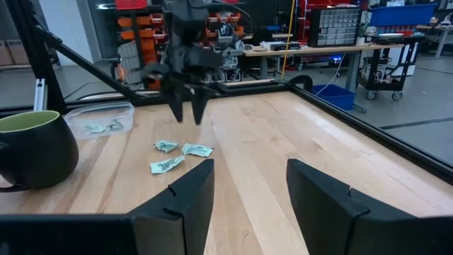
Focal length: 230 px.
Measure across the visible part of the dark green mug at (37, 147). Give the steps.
True span ≈ 12.5 cm
Endpoints: (35, 111), (40, 188)
Apparent span = √((40 − 35)² + (188 − 111)²) = 77 px
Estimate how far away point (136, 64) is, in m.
2.533
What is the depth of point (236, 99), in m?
0.717
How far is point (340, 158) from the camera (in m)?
0.404
